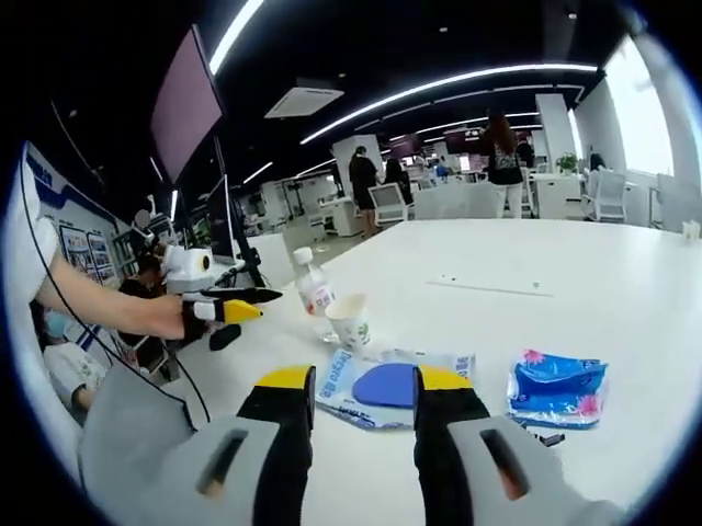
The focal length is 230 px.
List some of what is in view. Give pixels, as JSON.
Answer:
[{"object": "blue packet", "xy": [557, 385]}]

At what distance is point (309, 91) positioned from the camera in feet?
7.70

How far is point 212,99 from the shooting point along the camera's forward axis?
0.34m

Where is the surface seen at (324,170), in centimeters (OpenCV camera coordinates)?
(-94.7, -243.3, 544.9)

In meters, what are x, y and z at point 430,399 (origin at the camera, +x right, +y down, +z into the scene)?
(0.028, 0.054, 0.079)

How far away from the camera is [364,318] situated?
1.167 ft

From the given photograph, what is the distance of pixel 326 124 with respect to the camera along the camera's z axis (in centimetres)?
433.6

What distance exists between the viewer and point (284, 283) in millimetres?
2219

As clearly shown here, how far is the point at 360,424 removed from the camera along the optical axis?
0.24m

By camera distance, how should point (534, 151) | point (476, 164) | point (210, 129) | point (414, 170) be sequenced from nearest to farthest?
point (210, 129), point (476, 164), point (414, 170), point (534, 151)

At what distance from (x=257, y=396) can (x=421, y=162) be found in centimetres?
386.0

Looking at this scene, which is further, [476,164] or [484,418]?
[476,164]

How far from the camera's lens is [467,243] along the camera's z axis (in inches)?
27.72

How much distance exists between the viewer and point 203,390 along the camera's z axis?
0.33m

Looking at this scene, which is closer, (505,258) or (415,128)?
(505,258)

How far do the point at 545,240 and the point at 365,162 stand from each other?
3156mm

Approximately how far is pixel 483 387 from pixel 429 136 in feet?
19.23

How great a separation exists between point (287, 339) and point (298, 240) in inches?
191.55
